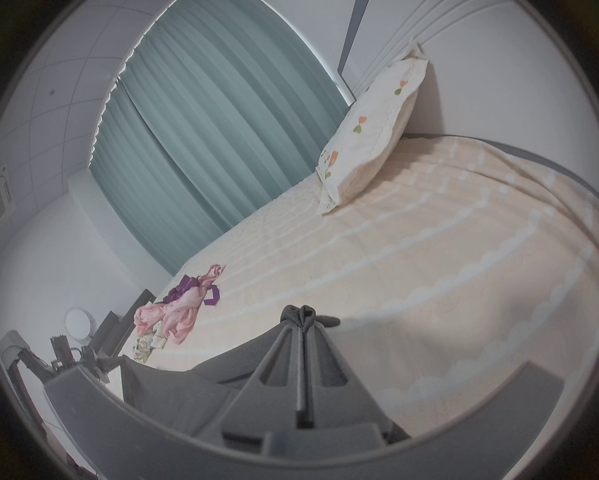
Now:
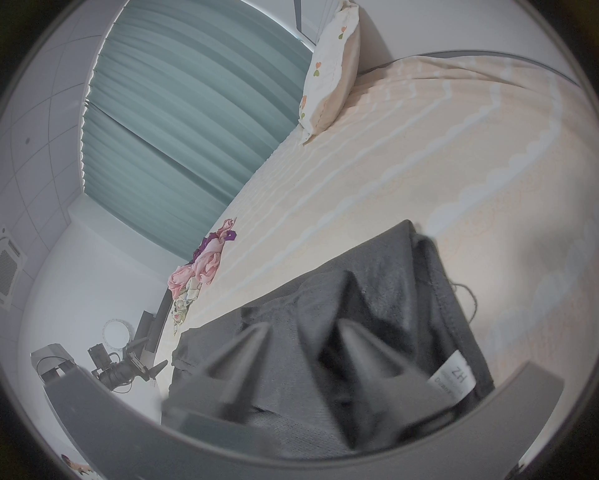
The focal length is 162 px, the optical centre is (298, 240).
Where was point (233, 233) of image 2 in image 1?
[216, 291]
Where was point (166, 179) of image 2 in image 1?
[168, 187]
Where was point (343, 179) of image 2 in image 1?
[385, 336]
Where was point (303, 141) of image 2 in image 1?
[324, 209]
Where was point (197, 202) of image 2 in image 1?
[192, 219]
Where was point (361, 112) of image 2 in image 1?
[404, 197]
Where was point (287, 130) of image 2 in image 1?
[302, 175]
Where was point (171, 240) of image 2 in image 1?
[157, 248]
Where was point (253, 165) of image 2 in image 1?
[258, 201]
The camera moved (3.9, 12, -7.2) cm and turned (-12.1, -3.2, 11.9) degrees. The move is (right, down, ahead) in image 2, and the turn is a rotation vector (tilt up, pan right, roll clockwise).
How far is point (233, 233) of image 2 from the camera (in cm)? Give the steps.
Same point in image 1: (216, 291)
Lens distortion: too large to triangulate
Estimated depth ≈ 51.4 cm
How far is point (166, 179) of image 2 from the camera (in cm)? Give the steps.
Same point in image 1: (168, 187)
Lens distortion: too large to triangulate
Estimated depth ≈ 142.4 cm
